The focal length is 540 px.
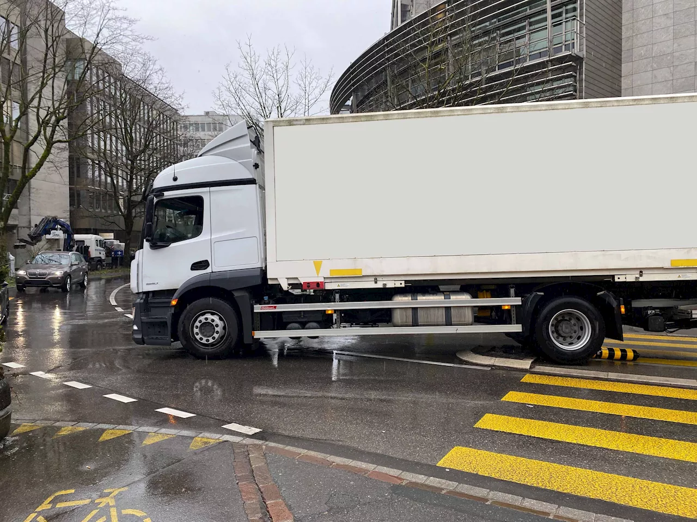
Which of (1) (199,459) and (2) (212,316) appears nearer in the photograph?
(1) (199,459)

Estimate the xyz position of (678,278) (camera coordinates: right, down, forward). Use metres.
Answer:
(4.48, 0.24, 7.30)

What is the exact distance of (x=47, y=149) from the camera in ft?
86.3

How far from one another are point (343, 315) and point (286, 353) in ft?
5.37

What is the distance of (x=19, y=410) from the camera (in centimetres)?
605

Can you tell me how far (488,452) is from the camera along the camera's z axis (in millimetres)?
4633

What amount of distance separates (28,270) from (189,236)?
17.6m

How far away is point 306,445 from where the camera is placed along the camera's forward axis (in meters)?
4.89

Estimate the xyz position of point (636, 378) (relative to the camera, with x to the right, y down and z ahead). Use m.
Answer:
(3.81, 1.55, 7.11)

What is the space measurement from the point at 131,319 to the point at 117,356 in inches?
218

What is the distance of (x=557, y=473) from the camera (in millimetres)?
4195

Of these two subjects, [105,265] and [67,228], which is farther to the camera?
[105,265]

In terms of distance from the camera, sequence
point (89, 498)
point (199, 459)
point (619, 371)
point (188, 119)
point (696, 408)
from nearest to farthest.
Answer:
point (89, 498), point (199, 459), point (696, 408), point (619, 371), point (188, 119)

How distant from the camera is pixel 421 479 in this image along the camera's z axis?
409 centimetres

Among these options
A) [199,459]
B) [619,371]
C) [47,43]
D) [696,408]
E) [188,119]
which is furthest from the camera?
[188,119]

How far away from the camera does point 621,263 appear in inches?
288

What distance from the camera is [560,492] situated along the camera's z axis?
3.85m

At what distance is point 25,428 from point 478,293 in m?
5.98

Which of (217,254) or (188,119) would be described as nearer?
(217,254)

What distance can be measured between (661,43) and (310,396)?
2818 centimetres

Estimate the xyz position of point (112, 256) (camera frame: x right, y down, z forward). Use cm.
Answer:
(-2198, -43, 5012)

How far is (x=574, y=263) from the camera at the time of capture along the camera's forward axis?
7.39 meters

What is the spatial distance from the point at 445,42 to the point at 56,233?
26443 mm
